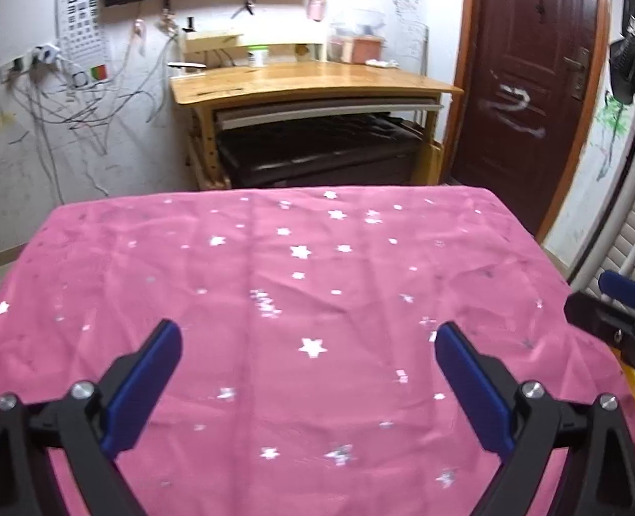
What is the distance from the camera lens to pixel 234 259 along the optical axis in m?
0.257

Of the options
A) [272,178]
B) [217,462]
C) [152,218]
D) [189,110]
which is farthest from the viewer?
[189,110]

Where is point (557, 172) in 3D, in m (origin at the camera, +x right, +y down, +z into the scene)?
(1.255, -0.420, 1.239)

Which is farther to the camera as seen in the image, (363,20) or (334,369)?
(363,20)

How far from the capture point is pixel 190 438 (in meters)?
0.144

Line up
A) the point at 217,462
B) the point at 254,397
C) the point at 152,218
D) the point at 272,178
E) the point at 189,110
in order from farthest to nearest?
the point at 189,110 → the point at 272,178 → the point at 152,218 → the point at 254,397 → the point at 217,462

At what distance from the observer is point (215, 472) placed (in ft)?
0.428

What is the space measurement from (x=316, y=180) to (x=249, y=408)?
1.042m

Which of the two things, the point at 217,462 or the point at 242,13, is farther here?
the point at 242,13

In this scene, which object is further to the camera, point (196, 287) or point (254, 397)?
point (196, 287)

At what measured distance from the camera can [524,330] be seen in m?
0.208

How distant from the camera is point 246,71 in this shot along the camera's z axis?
3.660ft

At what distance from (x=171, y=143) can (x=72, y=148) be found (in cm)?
52.6

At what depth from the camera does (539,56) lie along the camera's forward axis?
1.062 metres

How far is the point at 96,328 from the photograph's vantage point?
7.48 inches

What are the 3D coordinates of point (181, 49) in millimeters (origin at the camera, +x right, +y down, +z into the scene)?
(-606, -926, 1079)

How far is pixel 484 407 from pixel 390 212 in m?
0.265

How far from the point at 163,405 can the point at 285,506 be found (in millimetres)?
91

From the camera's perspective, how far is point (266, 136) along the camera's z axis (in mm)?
1195

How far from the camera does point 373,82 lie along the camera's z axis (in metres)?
0.990

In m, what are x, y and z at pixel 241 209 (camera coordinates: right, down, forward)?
(-0.077, -0.049, 0.311)

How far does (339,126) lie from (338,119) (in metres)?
0.115

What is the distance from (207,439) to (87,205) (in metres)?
0.319
